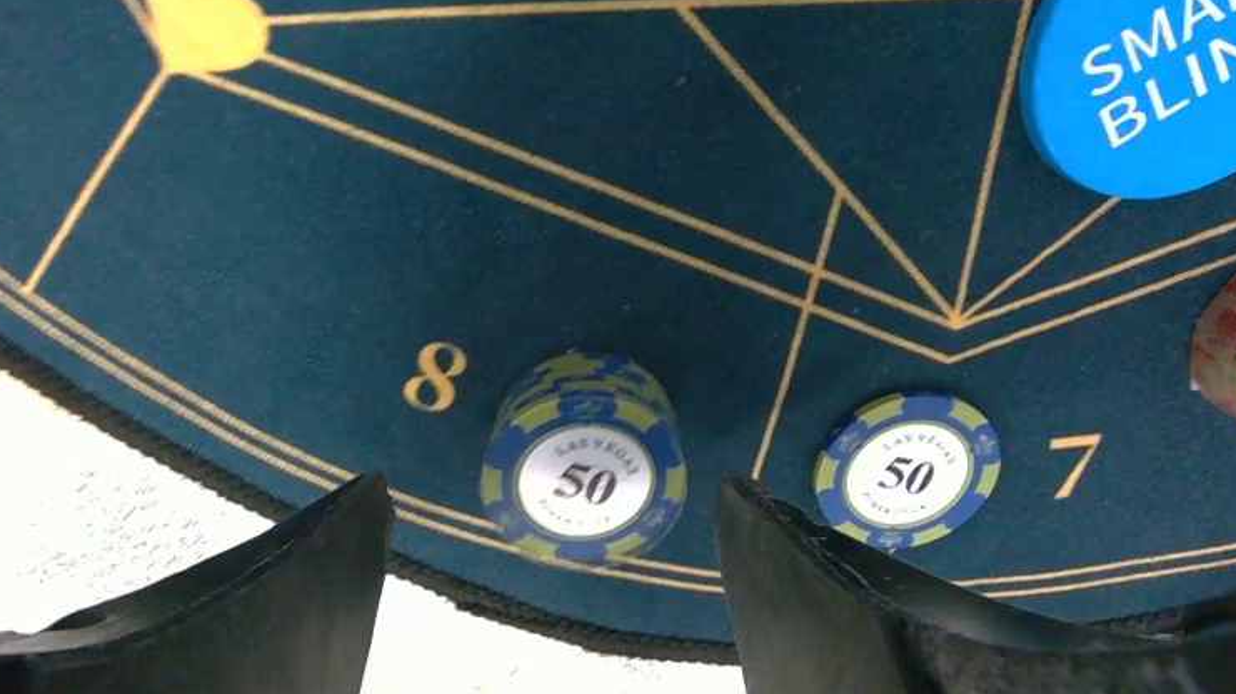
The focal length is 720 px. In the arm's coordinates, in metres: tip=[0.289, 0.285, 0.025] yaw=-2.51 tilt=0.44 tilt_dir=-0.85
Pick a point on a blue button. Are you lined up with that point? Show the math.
Blue button: pixel (1138, 55)
Where the gripper would land: (550, 487)
Error right in the picture: about 0.098 m
Error up in the picture: about 0.081 m
Picture right, in the arm's axes = (cos(yaw), sin(yaw)) = (cos(-2.51), sin(-2.51)) = (-0.807, -0.590)
Picture up, in the arm's axes = (-sin(yaw), cos(yaw)) = (0.590, -0.807)
Move = error right * picture right + error up * picture up = 0.098 * (-0.807, -0.590) + 0.081 * (0.590, -0.807) = (-0.031, -0.123) m
New position = tip + move = (0.289, 0.285) + (-0.031, -0.123) = (0.258, 0.162) m
Distance to move = sqrt((-0.031)^2 + (-0.123)^2) = 0.127 m
Lined up (within 0.02 m)? 0.127 >= 0.02, so no
